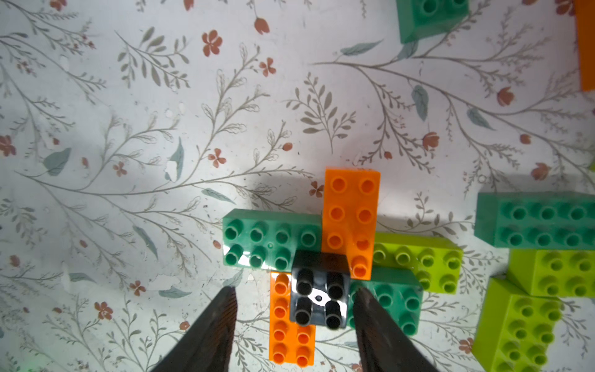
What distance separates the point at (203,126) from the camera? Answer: about 16.6 cm
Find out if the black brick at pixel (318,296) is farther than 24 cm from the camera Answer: no
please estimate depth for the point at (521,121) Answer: about 14.4 cm
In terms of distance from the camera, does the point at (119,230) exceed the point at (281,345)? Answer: yes
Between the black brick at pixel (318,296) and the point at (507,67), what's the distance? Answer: about 18.6 cm
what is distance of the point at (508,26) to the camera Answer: about 13.7 cm
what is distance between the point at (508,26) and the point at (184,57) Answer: about 22.7 cm
